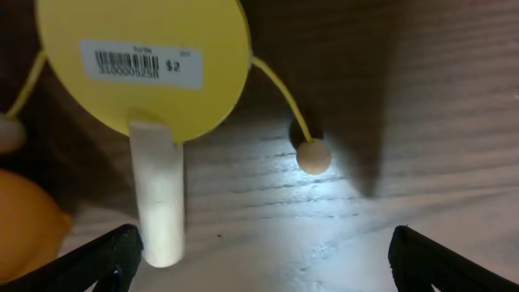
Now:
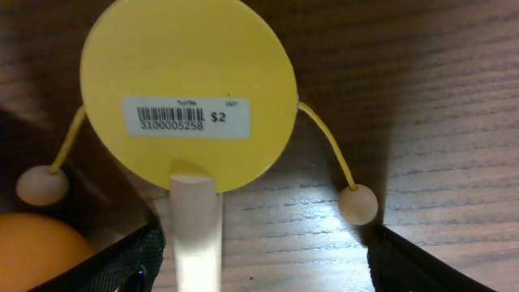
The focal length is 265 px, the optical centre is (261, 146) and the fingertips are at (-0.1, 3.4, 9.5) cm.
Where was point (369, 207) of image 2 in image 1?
[324, 157]
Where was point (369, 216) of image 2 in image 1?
[324, 166]
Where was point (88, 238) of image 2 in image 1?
[54, 194]
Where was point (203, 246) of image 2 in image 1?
[164, 203]
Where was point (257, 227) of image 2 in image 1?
[221, 183]
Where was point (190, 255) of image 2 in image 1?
[152, 213]
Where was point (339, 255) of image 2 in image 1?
[301, 210]
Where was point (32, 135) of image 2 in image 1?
out of view
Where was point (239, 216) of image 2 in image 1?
[203, 172]
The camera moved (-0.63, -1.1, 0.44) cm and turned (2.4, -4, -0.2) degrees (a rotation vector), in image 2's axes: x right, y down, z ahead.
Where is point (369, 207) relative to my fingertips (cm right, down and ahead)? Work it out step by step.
Same point in image 1: (324, 157)
Lens distortion: small
With the camera's turn undone = (324, 157) rotated by (-2.4, 4, 0.2) degrees = (344, 169)
Disparity in y = 169 − 207 = -38 px
Pixels from centre = 169 − 146 = 23 px
Depth = (focal length × move down − pixels from centre × move ahead) ÷ disparity = (265 × (-1.1) − 23 × 0.44) ÷ (-38) = (-291.5 − 10.12) ÷ (-38) = -301.62 ÷ (-38) = 7.9 cm
Right of the camera = (x − centre x) × depth ÷ focal length = (369 − 261) × 7.9 ÷ 265 = 3.2 cm
Down from the camera = (y − centre y) × depth ÷ focal length = (207 − 146) × 7.9 ÷ 265 = 1.8 cm
Offset = (right, down, depth) − fingertips = (3.2, 1.8, 7.9) − (-0.1, 3.4, 9.5) = (3.3, -1.6, -1.6) cm
Between the fingers? no
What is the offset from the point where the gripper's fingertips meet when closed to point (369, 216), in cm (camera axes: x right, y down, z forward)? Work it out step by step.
Same point in image 1: (324, 166)
Lens distortion: small
With the camera's turn undone = (324, 166) rotated by (-2.4, 4, 0.2) degrees = (344, 178)
Disparity in y = 178 − 216 = -38 px
Pixels from centre = 178 − 146 = 32 px
Depth = (focal length × move down − pixels from centre × move ahead) ÷ disparity = (265 × (-1.1) − 32 × 0.44) ÷ (-38) = (-291.5 − 14.08) ÷ (-38) = -305.58 ÷ (-38) = 8.0 cm
Right of the camera = (x − centre x) × depth ÷ focal length = (369 − 261) × 8.0 ÷ 265 = 3.3 cm
Down from the camera = (y − centre y) × depth ÷ focal length = (216 − 146) × 8.0 ÷ 265 = 2.1 cm
Offset = (right, down, depth) − fingertips = (3.3, 2.1, 8.0) − (-0.1, 3.4, 9.5) = (3.4, -1.3, -1.5) cm
Between the fingers? maybe
